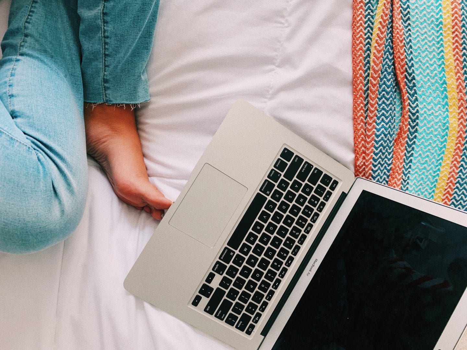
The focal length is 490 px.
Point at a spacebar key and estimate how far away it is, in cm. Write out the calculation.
Pixel: (246, 221)
Endpoints: (231, 247), (262, 195)
Size in pixels = √((262 − 231)² + (247 − 195)²) = 61 px
Actual size ≈ 9.1 cm
Depth = focal length × actual size ÷ size in pixels = 490 × 9.1 ÷ 61 = 73.1 cm
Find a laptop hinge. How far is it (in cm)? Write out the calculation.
Pixel: (302, 264)
Endpoints: (263, 336), (344, 193)
Size in pixels = √((344 − 263)² + (336 − 193)²) = 164 px
Actual size ≈ 25.0 cm
Depth = focal length × actual size ÷ size in pixels = 490 × 25.0 ÷ 164 = 74.7 cm
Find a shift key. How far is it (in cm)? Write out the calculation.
Pixel: (215, 301)
Endpoints: (208, 313), (221, 289)
Size in pixels = √((221 − 208)² + (313 − 289)²) = 27 px
Actual size ≈ 4.2 cm
Depth = focal length × actual size ÷ size in pixels = 490 × 4.2 ÷ 27 = 76.2 cm
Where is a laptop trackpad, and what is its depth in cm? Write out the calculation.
Pixel: (208, 205)
Endpoints: (190, 235), (227, 176)
Size in pixels = √((227 − 190)² + (235 − 176)²) = 70 px
Actual size ≈ 10.4 cm
Depth = focal length × actual size ÷ size in pixels = 490 × 10.4 ÷ 70 = 72.8 cm
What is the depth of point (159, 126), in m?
0.818
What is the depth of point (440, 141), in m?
0.765
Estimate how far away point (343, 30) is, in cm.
77.8
